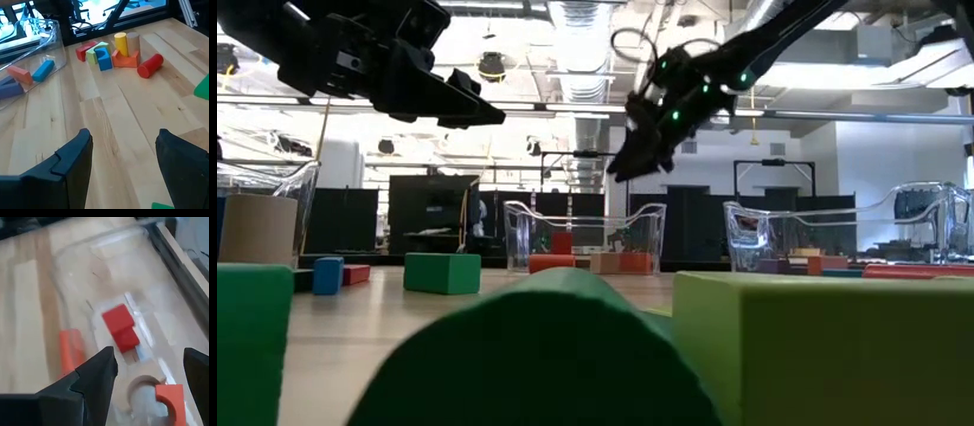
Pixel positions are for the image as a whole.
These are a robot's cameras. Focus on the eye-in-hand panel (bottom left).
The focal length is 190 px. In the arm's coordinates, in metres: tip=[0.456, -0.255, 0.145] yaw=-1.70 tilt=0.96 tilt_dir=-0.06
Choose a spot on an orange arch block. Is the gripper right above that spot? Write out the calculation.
Orange arch block: at (172, 398)
Where the gripper would land: (153, 395)
Gap right in the image ≈ 0.019 m
Gap up in the image ≈ -0.006 m
Image right, in the arm's axes = (cos(yaw), sin(yaw)) = (cos(-1.70), sin(-1.70)) = (-0.129, -0.992)
Image up, in the arm's axes = (-sin(yaw), cos(yaw)) = (0.992, -0.129)
Move = gap right · image right + gap up · image up = 0.019 · (-0.129, -0.992) + (-0.006) · (0.992, -0.129) = (-0.008, -0.018) m
New position = tip + move = (0.456, -0.255) + (-0.008, -0.018) = (0.448, -0.273) m
Length of the move = √((-0.008)² + (-0.018)²) = 0.01970 m
Lined up (within 0.02 m)? 0.01970 < 0.02, so yes
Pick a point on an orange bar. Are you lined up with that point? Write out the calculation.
Orange bar: at (70, 350)
Where the gripper would land: (153, 395)
Gap right in the image ≈ -0.102 m
Gap up in the image ≈ 0.059 m
Image right, in the arm's axes = (cos(yaw), sin(yaw)) = (cos(-1.70), sin(-1.70)) = (-0.129, -0.992)
Image up, in the arm's axes = (-sin(yaw), cos(yaw)) = (0.992, -0.129)
Move = gap right · image right + gap up · image up = -0.102 · (-0.129, -0.992) + 0.059 · (0.992, -0.129) = (0.072, 0.094) m
New position = tip + move = (0.456, -0.255) + (0.072, 0.094) = (0.528, -0.161) m
Length of the move = √(0.072² + 0.094²) = 0.118 m
Lined up (within 0.02 m)? 0.118 ≥ 0.02, so no
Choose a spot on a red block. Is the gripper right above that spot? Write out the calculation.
Red block: at (121, 327)
Where the gripper would land: (153, 395)
Gap right in the image ≈ -0.031 m
Gap up in the image ≈ 0.066 m
Image right, in the arm's axes = (cos(yaw), sin(yaw)) = (cos(-1.70), sin(-1.70)) = (-0.129, -0.992)
Image up, in the arm's axes = (-sin(yaw), cos(yaw)) = (0.992, -0.129)
Move = gap right · image right + gap up · image up = -0.031 · (-0.129, -0.992) + 0.066 · (0.992, -0.129) = (0.069, 0.022) m
New position = tip + move = (0.456, -0.255) + (0.069, 0.022) = (0.525, -0.233) m
Length of the move = √(0.069² + 0.022²) = 0.072 m
Lined up (within 0.02 m)? 0.072 ≥ 0.02, so no
